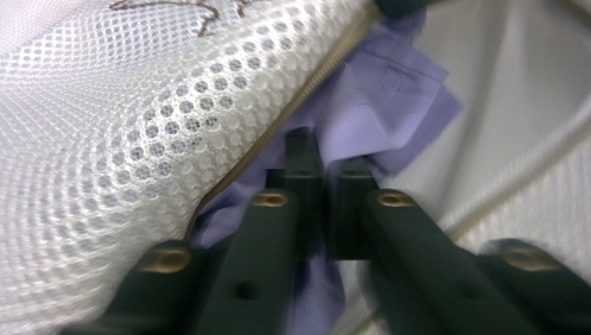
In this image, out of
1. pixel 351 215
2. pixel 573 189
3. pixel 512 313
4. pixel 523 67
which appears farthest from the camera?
pixel 523 67

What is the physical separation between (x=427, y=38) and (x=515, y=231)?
13.5 cm

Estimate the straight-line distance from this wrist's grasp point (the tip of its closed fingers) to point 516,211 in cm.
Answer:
10.8

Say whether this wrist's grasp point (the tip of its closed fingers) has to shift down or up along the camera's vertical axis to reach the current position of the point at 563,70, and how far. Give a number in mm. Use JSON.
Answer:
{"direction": "up", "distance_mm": 54}

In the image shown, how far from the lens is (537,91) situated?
0.17m

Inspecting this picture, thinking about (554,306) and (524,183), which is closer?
(554,306)

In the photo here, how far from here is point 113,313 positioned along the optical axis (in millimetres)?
49

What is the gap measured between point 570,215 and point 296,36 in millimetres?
148

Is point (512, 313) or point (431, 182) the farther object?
point (431, 182)

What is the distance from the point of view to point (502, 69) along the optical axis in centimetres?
18.5

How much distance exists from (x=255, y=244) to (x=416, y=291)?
3.2cm

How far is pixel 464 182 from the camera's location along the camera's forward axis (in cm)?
15.2

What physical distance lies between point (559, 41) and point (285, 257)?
238 mm

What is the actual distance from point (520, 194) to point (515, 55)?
3.92 inches

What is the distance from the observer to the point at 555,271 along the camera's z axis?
0.06 metres

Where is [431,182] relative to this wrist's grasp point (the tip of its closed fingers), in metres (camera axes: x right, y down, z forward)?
(0.062, 0.012, 0.041)

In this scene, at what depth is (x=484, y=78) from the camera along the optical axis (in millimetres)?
182

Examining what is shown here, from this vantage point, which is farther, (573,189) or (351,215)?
(573,189)

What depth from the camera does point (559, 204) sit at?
14.2 cm

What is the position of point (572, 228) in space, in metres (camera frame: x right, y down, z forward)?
(0.125, 0.027, 0.136)

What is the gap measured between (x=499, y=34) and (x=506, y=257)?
19.8cm

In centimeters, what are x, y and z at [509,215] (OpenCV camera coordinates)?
(10.0, 2.2, 14.1)

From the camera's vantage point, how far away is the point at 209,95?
3.79 inches

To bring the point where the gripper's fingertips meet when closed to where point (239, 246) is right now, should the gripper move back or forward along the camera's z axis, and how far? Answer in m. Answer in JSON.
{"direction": "back", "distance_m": 0.044}

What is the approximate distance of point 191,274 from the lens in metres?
0.06

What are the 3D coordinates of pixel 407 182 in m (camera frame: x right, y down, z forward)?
(0.054, 0.007, 0.147)

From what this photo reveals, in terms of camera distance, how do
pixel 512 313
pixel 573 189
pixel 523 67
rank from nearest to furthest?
pixel 512 313 < pixel 573 189 < pixel 523 67
